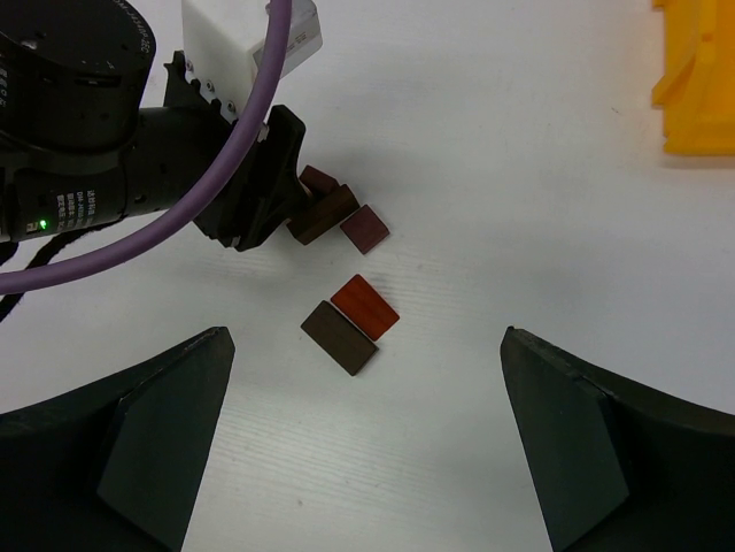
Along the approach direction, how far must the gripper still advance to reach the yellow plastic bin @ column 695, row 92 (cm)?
21.1 cm.
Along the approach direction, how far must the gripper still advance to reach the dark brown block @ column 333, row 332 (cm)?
11.9 cm.
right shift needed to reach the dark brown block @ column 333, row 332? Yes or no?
No.
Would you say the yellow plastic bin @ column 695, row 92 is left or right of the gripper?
Right.
